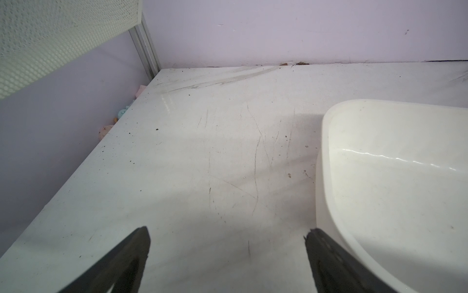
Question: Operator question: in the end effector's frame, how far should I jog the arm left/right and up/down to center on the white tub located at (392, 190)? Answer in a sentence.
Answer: Move the gripper 0.174 m to the right and 0.033 m down.

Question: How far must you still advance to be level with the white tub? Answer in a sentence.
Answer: The axial distance from the jaws to the white tub is 0.073 m.

